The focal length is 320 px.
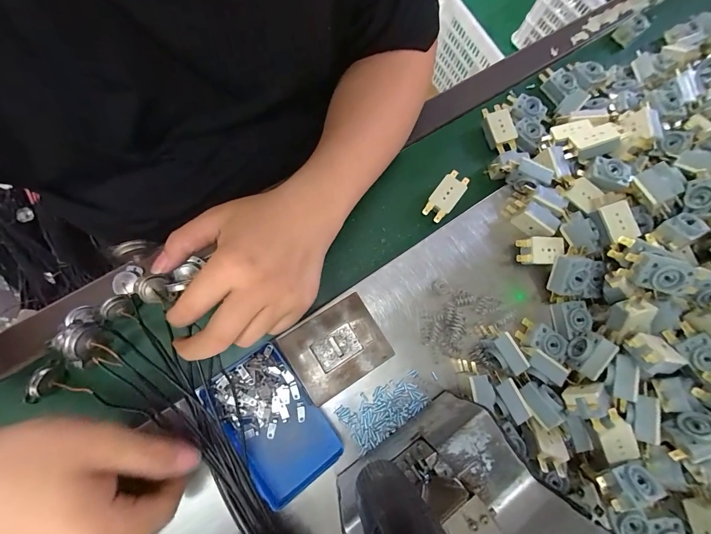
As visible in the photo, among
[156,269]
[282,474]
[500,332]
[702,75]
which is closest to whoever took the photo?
[156,269]

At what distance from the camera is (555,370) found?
289 mm

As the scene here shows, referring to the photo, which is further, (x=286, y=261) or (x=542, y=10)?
(x=542, y=10)

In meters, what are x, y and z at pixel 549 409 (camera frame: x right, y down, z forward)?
(0.165, 0.121, 0.271)

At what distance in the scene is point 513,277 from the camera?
0.342 metres

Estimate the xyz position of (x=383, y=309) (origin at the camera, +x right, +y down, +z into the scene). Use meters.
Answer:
(0.028, 0.042, 0.311)

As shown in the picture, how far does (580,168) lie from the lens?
331 millimetres

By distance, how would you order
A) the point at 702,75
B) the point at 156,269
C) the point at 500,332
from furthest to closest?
1. the point at 702,75
2. the point at 500,332
3. the point at 156,269

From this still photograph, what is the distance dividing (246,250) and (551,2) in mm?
1713

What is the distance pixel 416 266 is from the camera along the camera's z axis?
32.1cm

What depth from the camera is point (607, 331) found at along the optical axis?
0.293 metres

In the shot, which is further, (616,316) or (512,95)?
(512,95)

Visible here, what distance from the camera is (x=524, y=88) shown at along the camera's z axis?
40.4 cm

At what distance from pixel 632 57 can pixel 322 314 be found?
53.1 cm

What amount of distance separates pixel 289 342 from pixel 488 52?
3.943 feet

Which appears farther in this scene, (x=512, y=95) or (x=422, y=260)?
(x=512, y=95)

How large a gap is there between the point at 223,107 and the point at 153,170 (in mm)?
84

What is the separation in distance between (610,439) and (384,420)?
18.7 cm

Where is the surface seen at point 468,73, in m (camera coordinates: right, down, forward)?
(0.395, -0.673, 1.111)

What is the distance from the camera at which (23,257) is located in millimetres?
724

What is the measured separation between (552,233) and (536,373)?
0.446 feet

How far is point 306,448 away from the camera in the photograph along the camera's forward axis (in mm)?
272

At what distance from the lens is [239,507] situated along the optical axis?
24.4 cm
